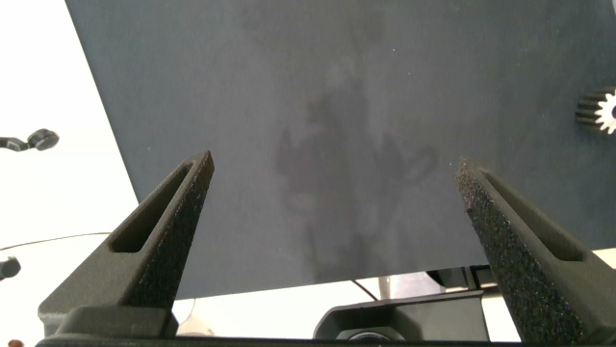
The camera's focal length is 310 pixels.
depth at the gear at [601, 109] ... 287 millimeters.
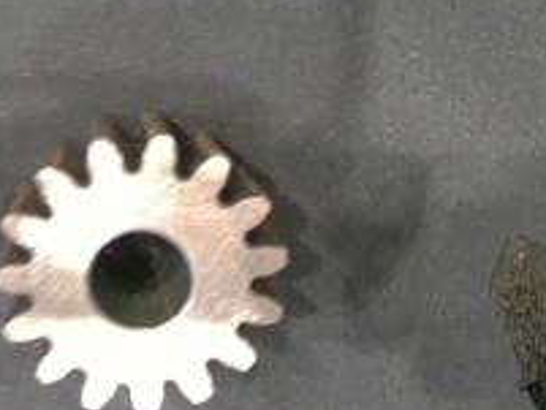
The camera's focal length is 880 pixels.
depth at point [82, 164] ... 142 millimeters.
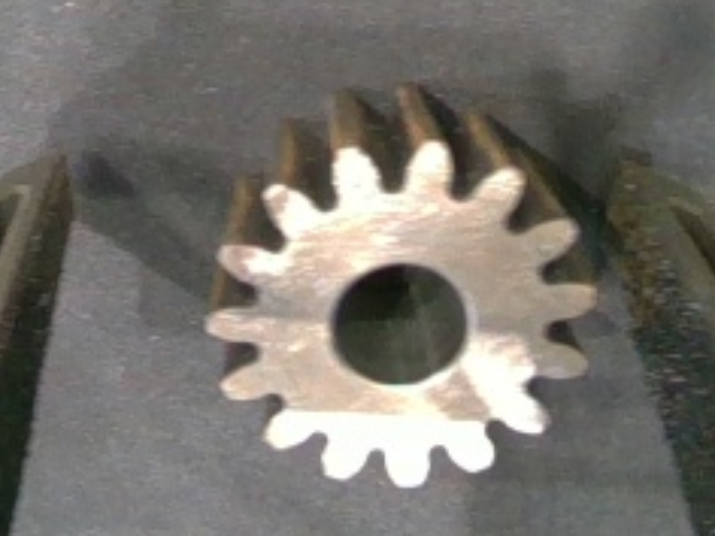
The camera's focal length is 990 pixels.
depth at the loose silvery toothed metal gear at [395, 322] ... 117 millimeters.
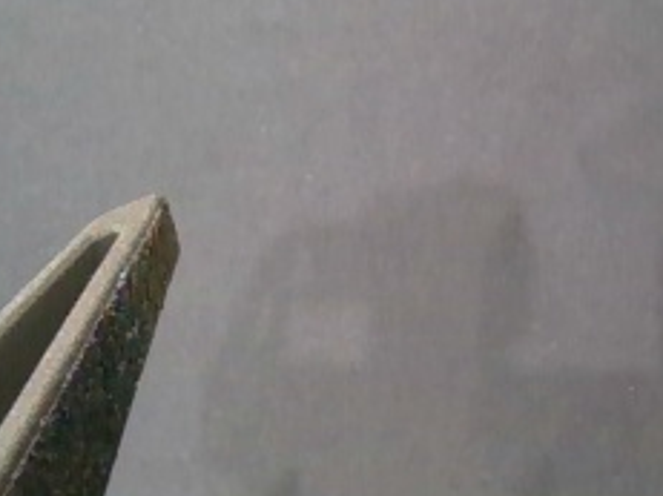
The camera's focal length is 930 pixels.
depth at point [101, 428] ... 103 millimeters.
